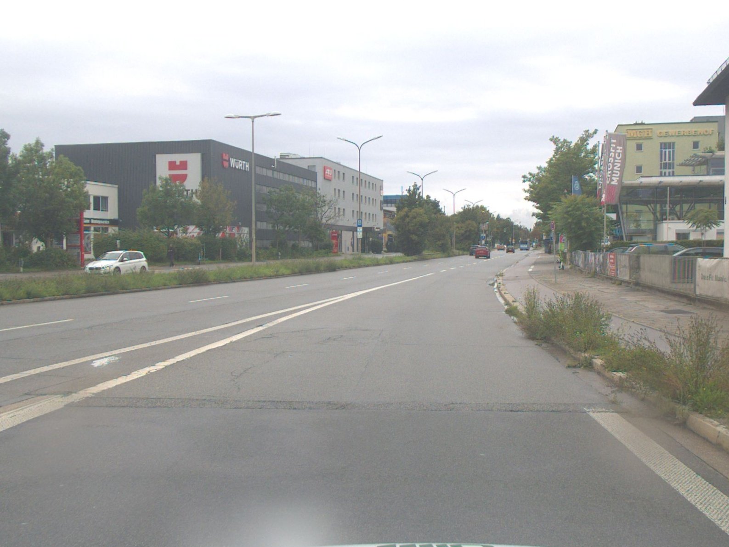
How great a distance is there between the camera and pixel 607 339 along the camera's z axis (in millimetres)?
11624

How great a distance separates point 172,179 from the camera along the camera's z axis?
6698cm

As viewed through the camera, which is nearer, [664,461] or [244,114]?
[664,461]

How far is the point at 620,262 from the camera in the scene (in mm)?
29928

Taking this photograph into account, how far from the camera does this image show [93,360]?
35.8 ft

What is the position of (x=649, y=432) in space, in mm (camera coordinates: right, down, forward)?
(2548, 1357, 6533)

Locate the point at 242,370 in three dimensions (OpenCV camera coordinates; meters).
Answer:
(-1.63, 1.24, 10.06)

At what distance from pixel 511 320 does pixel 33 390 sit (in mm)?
11622

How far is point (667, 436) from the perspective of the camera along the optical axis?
655cm

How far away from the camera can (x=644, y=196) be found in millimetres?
71203

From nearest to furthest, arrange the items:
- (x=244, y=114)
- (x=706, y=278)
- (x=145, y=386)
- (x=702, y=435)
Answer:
1. (x=702, y=435)
2. (x=145, y=386)
3. (x=706, y=278)
4. (x=244, y=114)

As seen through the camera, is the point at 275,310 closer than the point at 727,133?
Yes

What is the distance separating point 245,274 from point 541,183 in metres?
39.5

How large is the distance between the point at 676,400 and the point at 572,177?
56477 millimetres

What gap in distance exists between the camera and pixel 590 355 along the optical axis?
10977mm

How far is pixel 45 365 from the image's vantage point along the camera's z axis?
34.3ft

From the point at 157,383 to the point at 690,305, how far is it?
14421 mm

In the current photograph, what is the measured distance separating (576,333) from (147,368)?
272 inches

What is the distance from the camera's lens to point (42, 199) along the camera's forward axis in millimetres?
48213

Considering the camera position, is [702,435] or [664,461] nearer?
[664,461]

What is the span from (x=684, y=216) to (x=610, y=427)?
57.3 m

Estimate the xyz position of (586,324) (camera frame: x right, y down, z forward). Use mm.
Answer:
(3811, 837, 12605)

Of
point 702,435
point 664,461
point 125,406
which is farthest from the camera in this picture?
point 125,406
